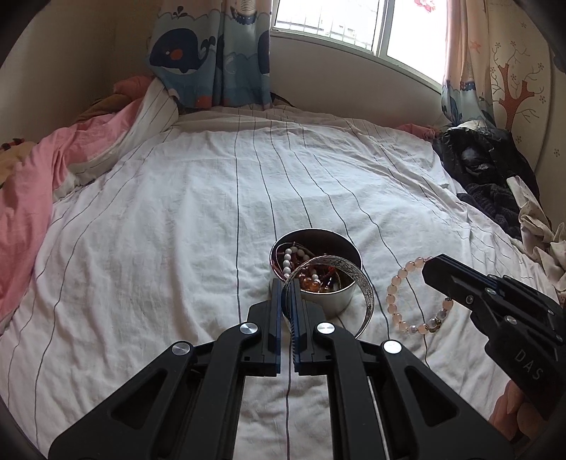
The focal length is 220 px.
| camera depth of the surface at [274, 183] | 17.1 inches |
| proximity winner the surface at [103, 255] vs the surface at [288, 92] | the surface at [103, 255] |
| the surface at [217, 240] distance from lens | 10.5 inches |
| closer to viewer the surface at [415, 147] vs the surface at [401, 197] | the surface at [401, 197] |
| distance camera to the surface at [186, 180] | 14.8 inches |
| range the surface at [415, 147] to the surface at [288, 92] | 24.9 inches |
